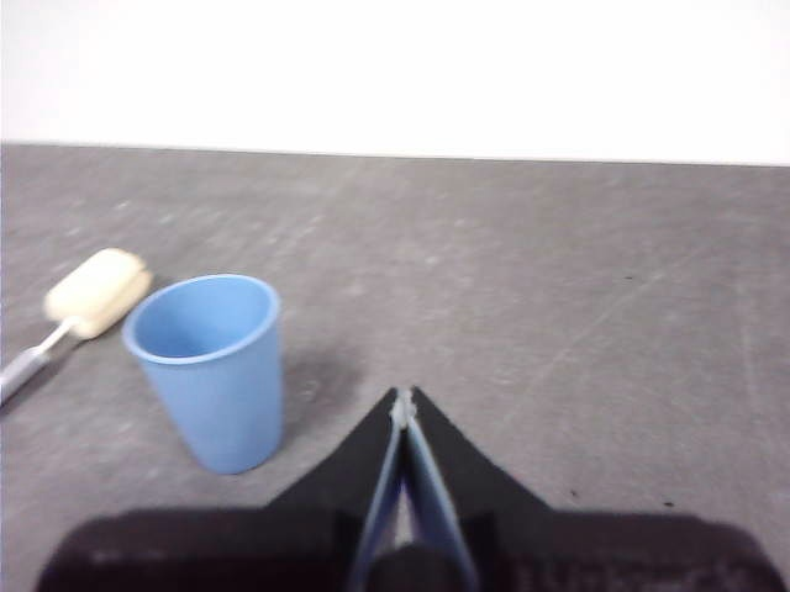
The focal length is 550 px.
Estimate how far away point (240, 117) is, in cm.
79.4
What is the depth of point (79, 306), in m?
0.456
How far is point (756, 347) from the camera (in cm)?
41.7
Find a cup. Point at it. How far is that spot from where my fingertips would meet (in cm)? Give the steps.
Where the fingertips would meet: pixel (404, 401), depth: about 13.4 cm
Cup: pixel (201, 336), depth: about 34.5 cm
Forward = object depth - fingertip depth = 34.5 - 13.4 = 21.1 cm
Right of the fingertips: about -12.5 cm
Down from the fingertips: about 0.0 cm
Distance = sqrt(forward^2 + right^2 + down^2) = sqrt(21.1^2 + (-12.5)^2 + 0.0^2) = 24.5 cm
